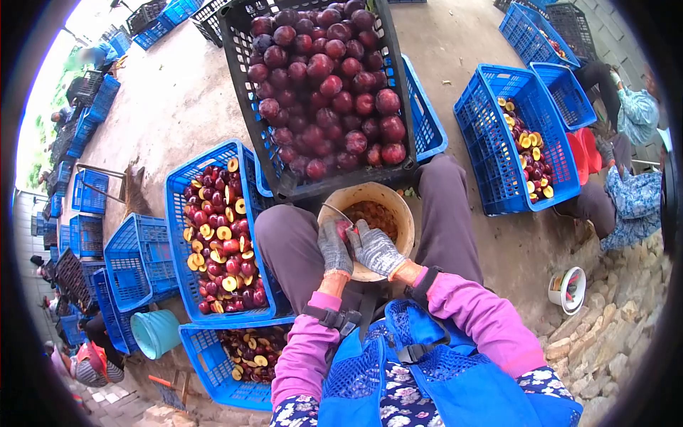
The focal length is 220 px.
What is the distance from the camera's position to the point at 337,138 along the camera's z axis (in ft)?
1.66

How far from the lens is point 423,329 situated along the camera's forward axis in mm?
337

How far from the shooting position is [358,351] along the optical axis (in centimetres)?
27.1

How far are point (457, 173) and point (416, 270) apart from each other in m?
0.21

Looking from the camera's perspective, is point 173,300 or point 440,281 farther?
point 173,300

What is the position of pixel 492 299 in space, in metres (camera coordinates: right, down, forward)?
(0.242, 0.155, 0.275)

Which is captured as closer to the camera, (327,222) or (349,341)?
(349,341)

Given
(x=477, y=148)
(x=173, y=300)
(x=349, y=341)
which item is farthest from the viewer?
(x=173, y=300)

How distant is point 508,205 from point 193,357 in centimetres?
129.9

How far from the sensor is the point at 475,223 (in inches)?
31.90

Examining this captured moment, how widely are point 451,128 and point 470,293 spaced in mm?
792

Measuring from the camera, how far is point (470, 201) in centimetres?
81.6

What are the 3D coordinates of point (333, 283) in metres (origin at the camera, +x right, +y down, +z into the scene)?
(-0.022, 0.147, 0.392)

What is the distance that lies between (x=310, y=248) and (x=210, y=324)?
479 millimetres

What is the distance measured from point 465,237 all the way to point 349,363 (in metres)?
0.32

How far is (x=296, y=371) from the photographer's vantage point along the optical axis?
0.902 feet

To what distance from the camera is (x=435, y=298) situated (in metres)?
0.33

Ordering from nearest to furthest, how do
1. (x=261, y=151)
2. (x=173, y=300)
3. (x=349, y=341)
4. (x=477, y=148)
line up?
(x=349, y=341) < (x=261, y=151) < (x=477, y=148) < (x=173, y=300)

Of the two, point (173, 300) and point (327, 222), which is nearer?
point (327, 222)

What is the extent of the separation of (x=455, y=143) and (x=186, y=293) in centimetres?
121.1

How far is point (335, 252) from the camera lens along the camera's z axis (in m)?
0.41

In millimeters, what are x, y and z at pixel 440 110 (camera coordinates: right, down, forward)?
(460, -463, 914)

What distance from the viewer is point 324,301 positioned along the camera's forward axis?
0.38 m
